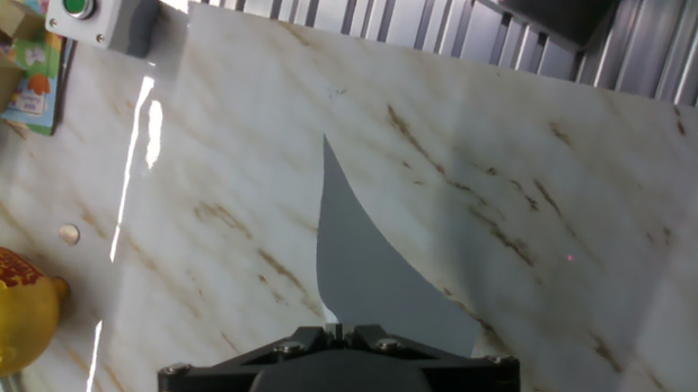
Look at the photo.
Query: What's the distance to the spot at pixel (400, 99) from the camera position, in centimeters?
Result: Looks like 54 cm.
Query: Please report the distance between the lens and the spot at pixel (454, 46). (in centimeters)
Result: About 53 cm.
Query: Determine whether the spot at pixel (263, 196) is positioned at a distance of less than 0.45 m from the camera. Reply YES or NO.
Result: NO.
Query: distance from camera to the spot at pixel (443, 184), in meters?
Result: Roughly 0.54 m from the viewpoint.
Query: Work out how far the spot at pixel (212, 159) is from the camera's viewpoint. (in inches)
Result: About 23 in from the camera.
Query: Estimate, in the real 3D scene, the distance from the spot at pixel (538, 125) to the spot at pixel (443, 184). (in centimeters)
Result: It's about 11 cm.
